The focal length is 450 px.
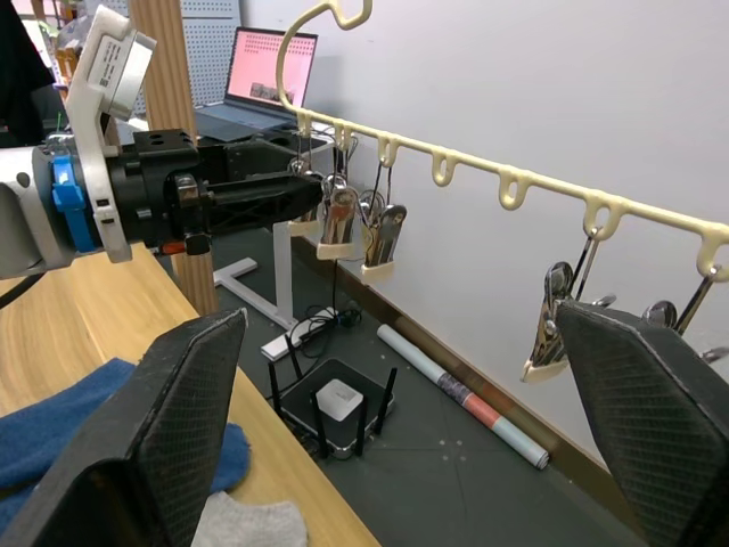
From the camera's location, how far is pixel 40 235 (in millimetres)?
206

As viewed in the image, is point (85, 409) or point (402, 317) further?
point (402, 317)

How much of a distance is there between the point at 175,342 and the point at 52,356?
438mm

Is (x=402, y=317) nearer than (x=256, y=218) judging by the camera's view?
No

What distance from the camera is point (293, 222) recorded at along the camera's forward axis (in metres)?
0.268

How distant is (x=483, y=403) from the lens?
3.729 ft

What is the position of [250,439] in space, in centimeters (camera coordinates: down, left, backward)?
(13.6, 9.4, -35.8)

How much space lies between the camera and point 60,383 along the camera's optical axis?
1.291 ft

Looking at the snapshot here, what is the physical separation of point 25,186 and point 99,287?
36.4cm

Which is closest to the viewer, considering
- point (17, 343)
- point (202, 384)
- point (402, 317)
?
point (202, 384)

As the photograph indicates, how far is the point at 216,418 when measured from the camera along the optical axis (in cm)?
8.5

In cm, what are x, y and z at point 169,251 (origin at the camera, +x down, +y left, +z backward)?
(-1.0, 10.6, -24.0)

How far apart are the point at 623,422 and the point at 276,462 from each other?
31.3 cm

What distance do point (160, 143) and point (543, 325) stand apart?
202 millimetres

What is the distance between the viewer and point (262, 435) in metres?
0.363

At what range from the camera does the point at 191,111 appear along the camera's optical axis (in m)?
0.479

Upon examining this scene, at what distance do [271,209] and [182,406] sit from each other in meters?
0.178

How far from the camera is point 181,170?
0.726 ft

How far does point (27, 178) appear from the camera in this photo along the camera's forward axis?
198 millimetres

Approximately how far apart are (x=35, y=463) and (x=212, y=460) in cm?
32.1

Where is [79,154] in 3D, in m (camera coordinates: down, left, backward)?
(-0.055, 0.136, -0.209)

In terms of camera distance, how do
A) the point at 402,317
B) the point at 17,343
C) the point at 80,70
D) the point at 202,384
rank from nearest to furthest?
the point at 202,384, the point at 80,70, the point at 17,343, the point at 402,317
